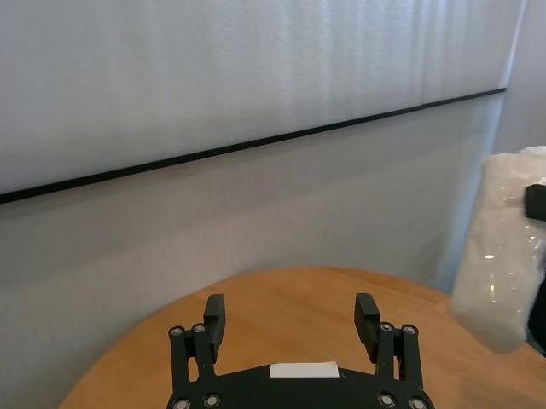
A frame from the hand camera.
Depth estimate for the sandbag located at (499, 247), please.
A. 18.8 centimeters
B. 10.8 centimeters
A
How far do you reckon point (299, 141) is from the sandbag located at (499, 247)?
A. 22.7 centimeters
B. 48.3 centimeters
B
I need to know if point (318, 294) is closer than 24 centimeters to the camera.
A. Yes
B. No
B
